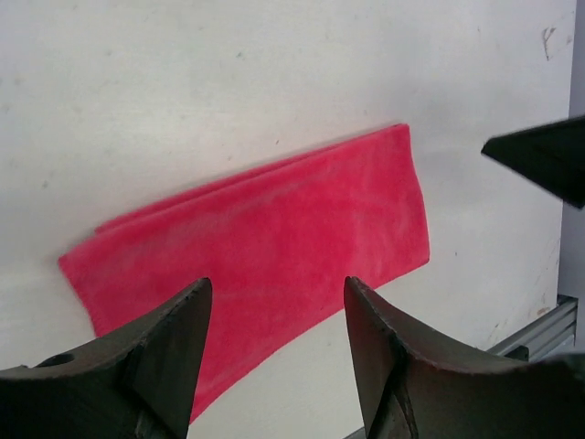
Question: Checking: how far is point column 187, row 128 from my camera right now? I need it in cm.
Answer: ~25.2 centimeters

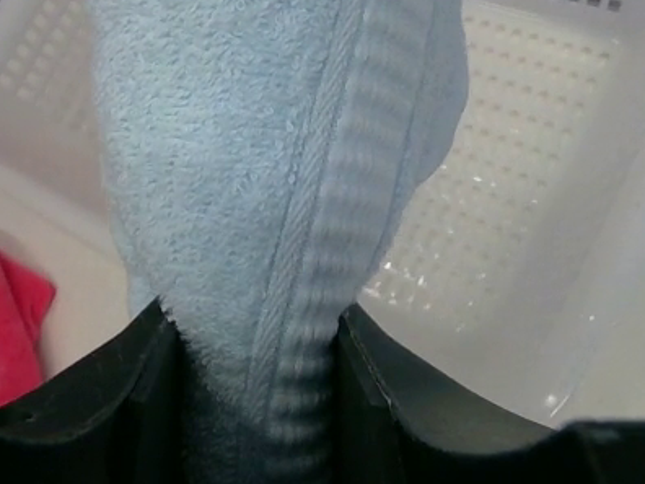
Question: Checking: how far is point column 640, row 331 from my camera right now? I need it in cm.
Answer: ~31.4 centimeters

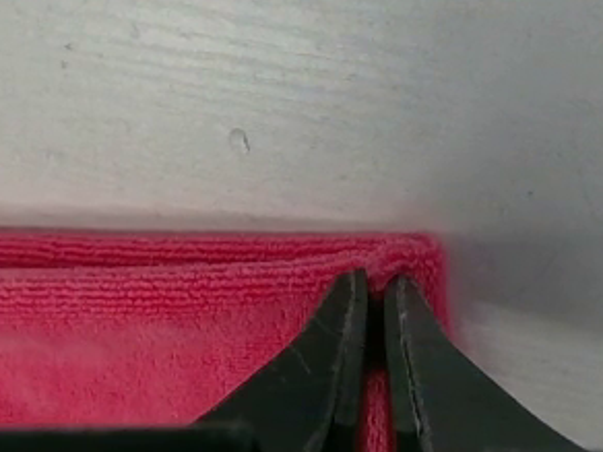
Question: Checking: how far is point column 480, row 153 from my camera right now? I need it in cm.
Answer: ~13.9 centimeters

